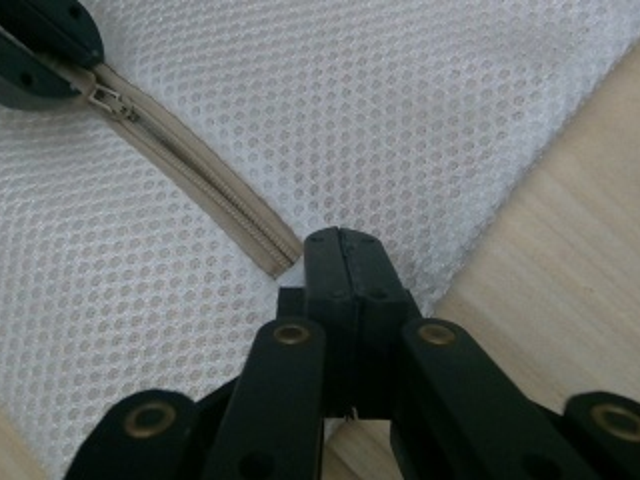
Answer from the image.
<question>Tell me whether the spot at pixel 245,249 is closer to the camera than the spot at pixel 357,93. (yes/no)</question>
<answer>yes</answer>
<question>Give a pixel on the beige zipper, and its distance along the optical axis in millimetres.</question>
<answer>201,191, 104 millimeters</answer>
